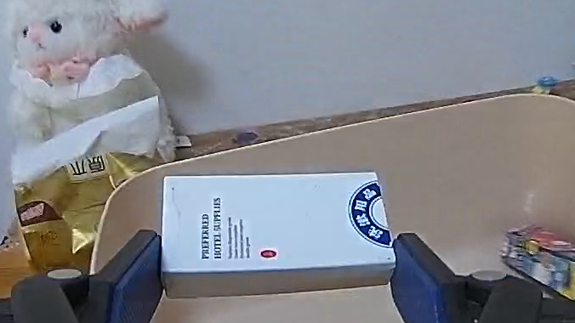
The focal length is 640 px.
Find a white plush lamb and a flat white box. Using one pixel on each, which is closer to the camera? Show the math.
White plush lamb: at (79, 67), depth: about 52.9 cm
Flat white box: at (275, 230), depth: about 14.4 cm
Depths: 14.4 < 52.9
Answer: flat white box
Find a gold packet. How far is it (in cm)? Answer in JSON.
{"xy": [66, 220], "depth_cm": 43.5}
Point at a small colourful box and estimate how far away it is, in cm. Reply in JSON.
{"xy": [568, 269], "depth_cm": 34.8}
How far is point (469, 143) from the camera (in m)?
0.394
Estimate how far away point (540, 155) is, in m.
0.394
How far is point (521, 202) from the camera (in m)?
0.412
